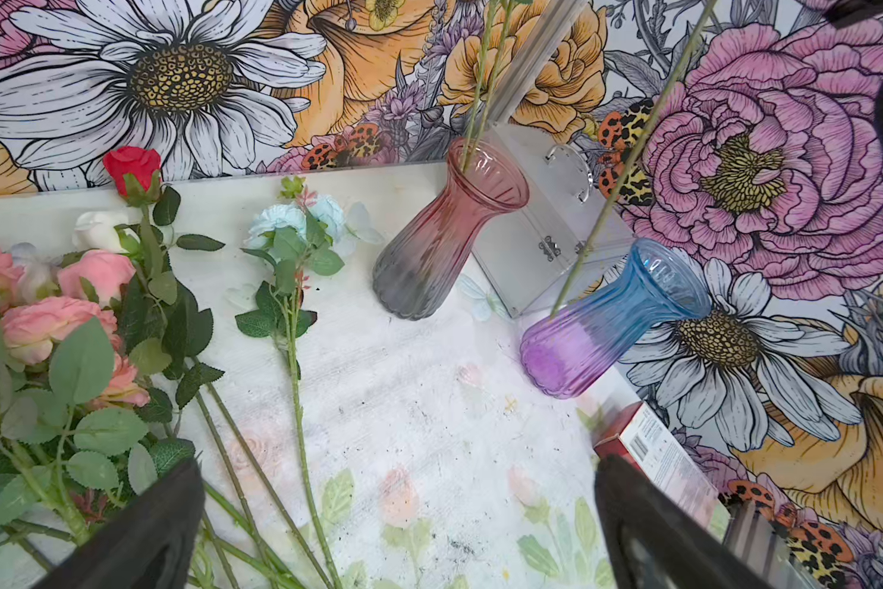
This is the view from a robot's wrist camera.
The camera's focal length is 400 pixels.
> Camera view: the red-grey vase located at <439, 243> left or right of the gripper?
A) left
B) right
B
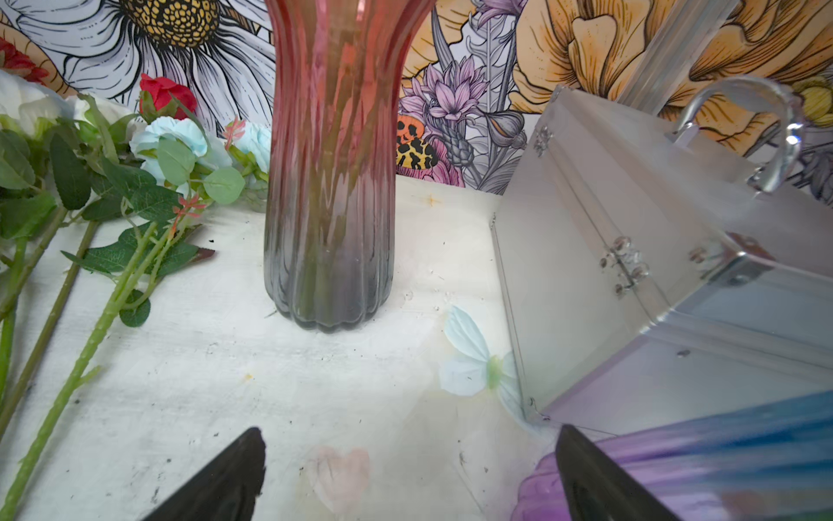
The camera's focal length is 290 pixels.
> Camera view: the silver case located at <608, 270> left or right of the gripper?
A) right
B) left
A
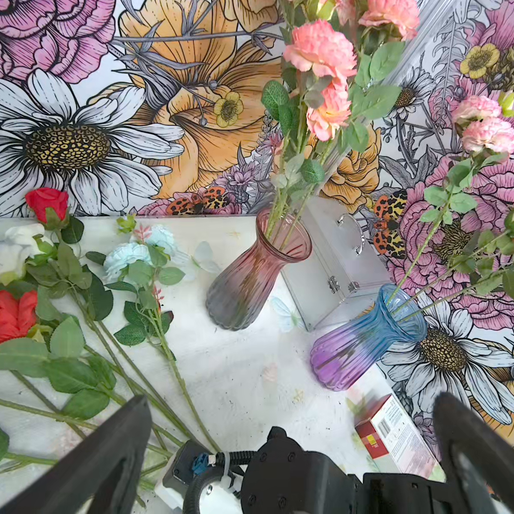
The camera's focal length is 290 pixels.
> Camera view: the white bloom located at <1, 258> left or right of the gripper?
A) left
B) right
A
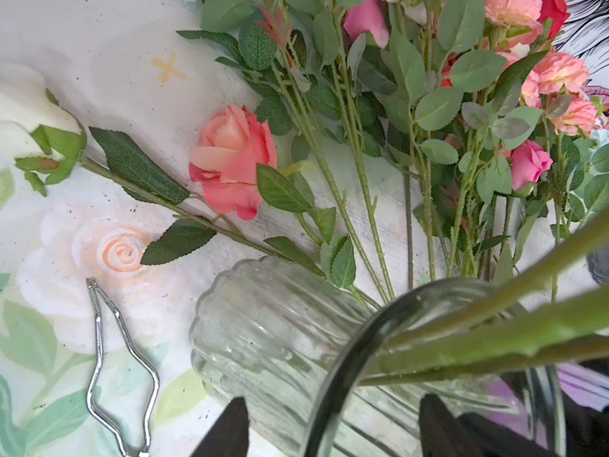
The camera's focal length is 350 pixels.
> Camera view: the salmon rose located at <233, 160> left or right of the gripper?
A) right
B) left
B
